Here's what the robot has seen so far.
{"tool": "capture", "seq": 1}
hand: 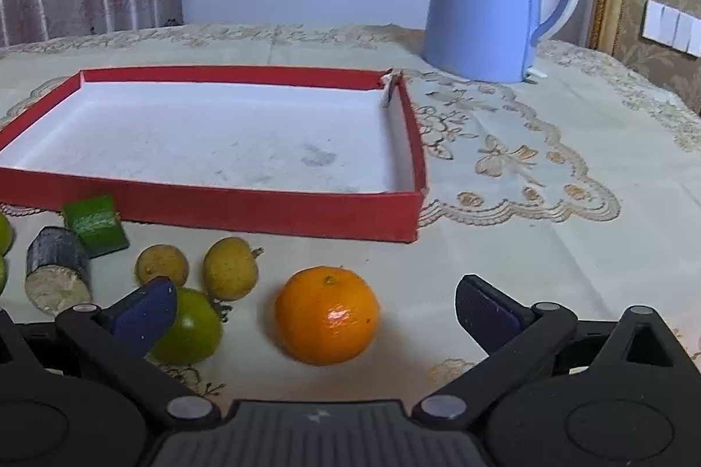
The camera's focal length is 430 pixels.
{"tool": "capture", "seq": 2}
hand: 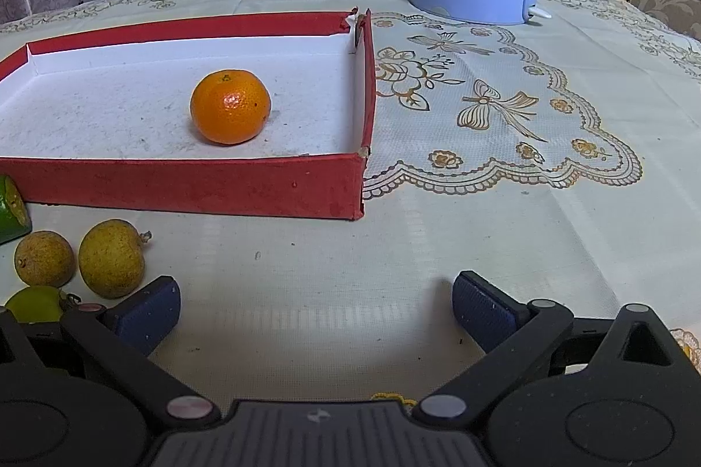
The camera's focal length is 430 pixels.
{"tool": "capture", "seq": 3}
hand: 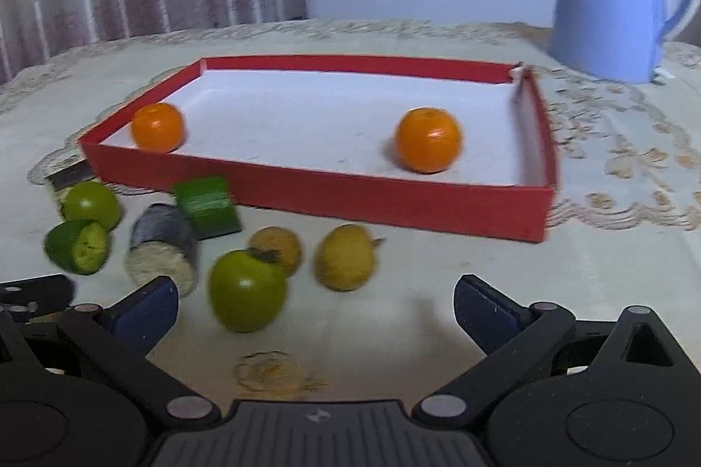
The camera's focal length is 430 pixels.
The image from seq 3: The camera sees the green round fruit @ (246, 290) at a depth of 16 cm.
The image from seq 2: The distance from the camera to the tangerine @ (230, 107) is 21 cm.
